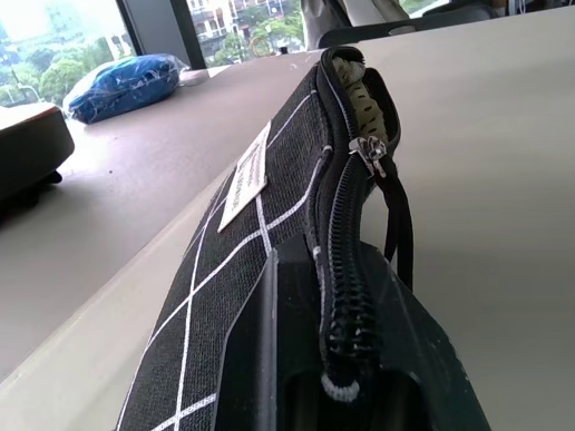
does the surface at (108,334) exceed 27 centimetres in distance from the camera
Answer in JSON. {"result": false}
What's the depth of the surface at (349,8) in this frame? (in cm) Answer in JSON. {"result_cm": 98.0}
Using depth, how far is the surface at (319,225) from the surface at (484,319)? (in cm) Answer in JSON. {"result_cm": 10.4}
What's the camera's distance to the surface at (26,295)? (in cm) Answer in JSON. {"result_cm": 25.3}
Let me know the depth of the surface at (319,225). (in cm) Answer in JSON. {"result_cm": 8.5}
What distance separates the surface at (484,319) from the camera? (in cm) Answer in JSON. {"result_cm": 15.7}
